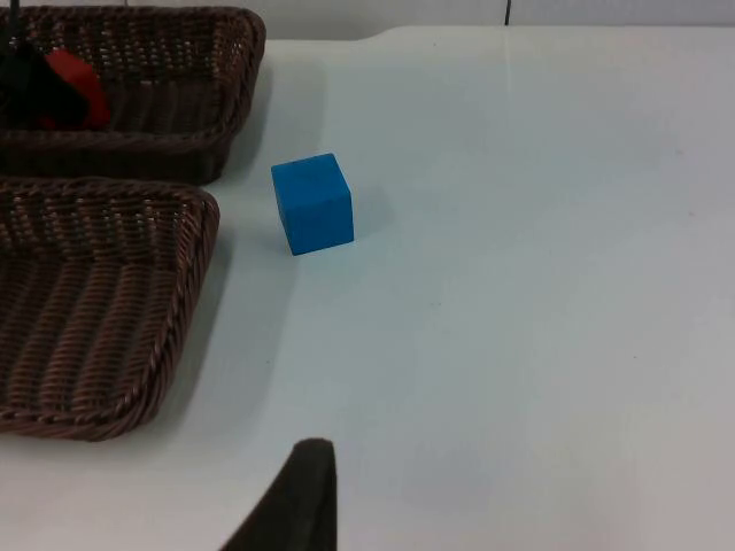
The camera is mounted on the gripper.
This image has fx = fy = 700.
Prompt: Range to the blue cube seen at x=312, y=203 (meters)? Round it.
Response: 0.49 meters

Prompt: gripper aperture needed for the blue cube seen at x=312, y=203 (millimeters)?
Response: 52 millimeters

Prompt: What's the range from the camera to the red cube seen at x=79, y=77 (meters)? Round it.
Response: 0.56 meters

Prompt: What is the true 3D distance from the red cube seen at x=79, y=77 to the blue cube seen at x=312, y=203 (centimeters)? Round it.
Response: 23 centimeters

